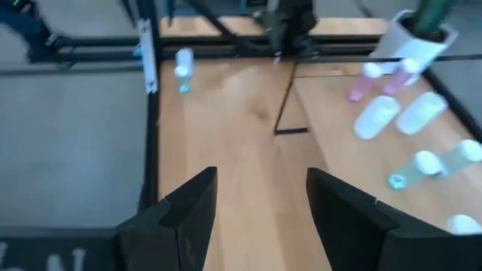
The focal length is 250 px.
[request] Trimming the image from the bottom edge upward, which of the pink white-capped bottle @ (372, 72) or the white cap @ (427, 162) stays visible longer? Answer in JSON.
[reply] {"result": "the pink white-capped bottle"}
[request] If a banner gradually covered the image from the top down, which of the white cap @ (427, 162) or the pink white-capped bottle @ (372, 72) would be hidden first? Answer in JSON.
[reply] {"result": "the pink white-capped bottle"}
